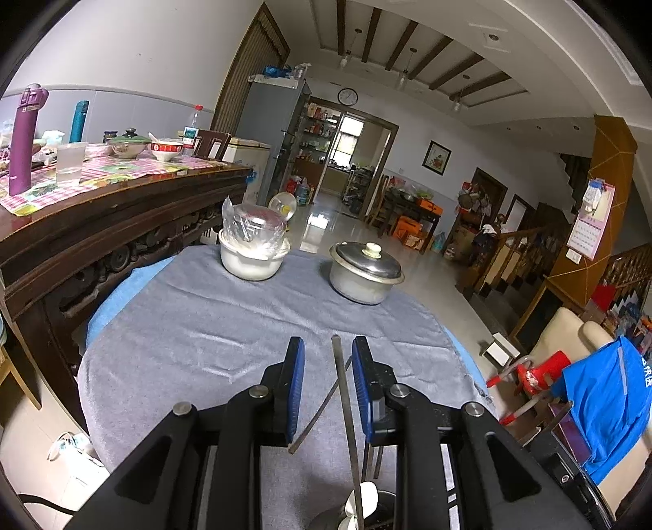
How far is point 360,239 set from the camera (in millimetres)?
3542

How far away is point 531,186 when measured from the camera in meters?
4.018

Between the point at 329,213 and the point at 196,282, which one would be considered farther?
the point at 329,213

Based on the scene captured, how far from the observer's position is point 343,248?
0.677 metres

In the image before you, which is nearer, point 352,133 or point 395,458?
point 395,458

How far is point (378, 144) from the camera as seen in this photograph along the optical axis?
4291mm

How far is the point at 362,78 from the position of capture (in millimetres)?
3487

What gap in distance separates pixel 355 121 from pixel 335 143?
1.963 feet

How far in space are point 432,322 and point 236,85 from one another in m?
2.922

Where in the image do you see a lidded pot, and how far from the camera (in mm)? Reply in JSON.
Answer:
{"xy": [363, 273], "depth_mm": 606}

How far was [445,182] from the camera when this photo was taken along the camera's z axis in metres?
4.307

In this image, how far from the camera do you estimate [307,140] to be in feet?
13.900

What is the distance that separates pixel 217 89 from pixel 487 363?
3.533m

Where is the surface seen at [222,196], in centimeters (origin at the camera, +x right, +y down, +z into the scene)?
(-36.2, -29.3, 79.1)

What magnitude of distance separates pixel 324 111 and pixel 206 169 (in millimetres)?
4400

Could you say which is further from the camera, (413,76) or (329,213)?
(329,213)

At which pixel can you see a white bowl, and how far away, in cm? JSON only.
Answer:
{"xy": [251, 261], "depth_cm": 54.6}

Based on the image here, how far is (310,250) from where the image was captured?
2587 millimetres

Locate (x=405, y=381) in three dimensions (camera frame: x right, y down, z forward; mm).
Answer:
(158, 201, 448)
